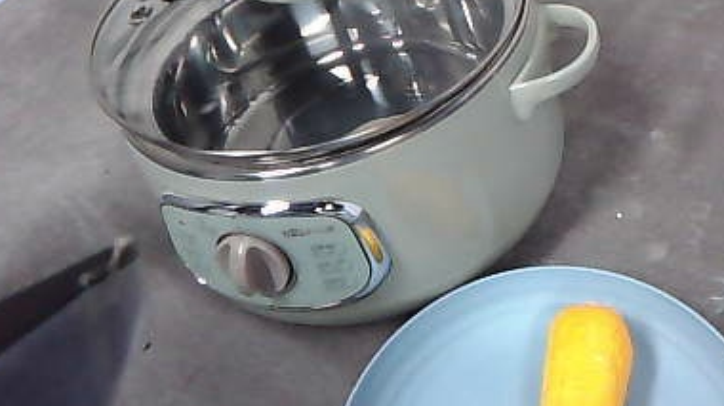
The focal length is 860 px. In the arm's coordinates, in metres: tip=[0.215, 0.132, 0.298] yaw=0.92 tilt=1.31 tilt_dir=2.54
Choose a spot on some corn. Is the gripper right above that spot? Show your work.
Corn: at (587, 363)
Where the gripper would land: below the picture
Error right in the picture ≈ 0.027 m
Error up in the picture ≈ 0.155 m
Picture right, in the arm's axes = (cos(yaw), sin(yaw)) = (cos(0.92), sin(0.92)) = (0.606, 0.796)
Picture up, in the arm's axes = (-sin(yaw), cos(yaw)) = (-0.796, 0.606)
Move = error right × picture right + error up × picture up = 0.027 × (0.606, 0.796) + 0.155 × (-0.796, 0.606) = (-0.107, 0.115) m
Goal = tip + move = (0.215, 0.132) + (-0.107, 0.115) = (0.108, 0.247) m
Distance to move = √((-0.107)² + 0.115²) = 0.157 m
Lined up (within 0.02 m)? 0.157 ≥ 0.02, so no
